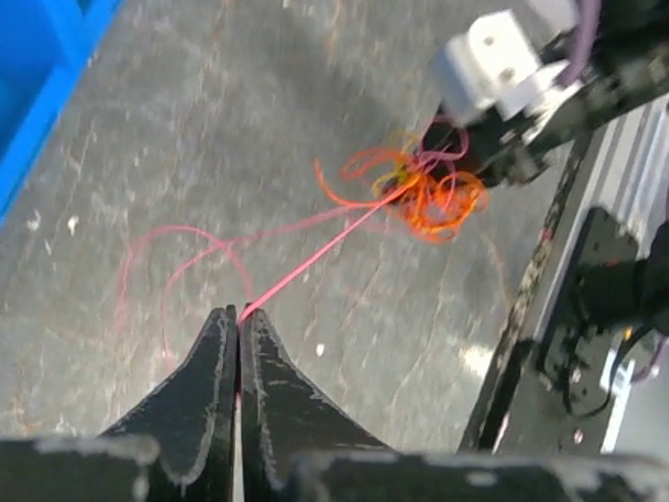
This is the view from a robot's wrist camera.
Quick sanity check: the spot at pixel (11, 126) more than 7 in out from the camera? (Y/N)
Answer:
Y
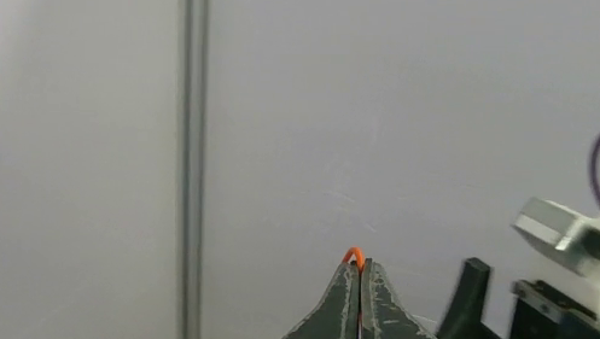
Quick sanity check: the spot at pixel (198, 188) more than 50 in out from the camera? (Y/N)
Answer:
N
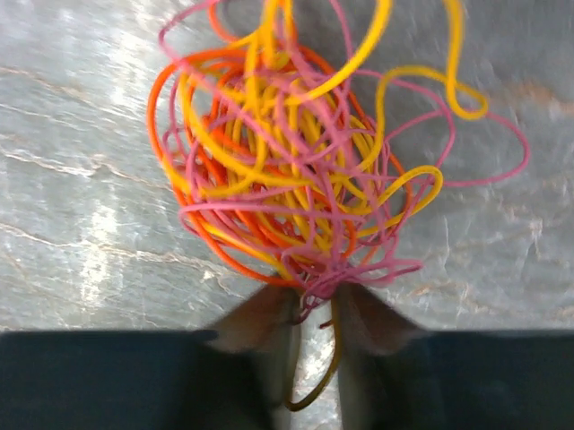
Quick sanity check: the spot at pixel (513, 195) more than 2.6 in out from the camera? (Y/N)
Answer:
Y
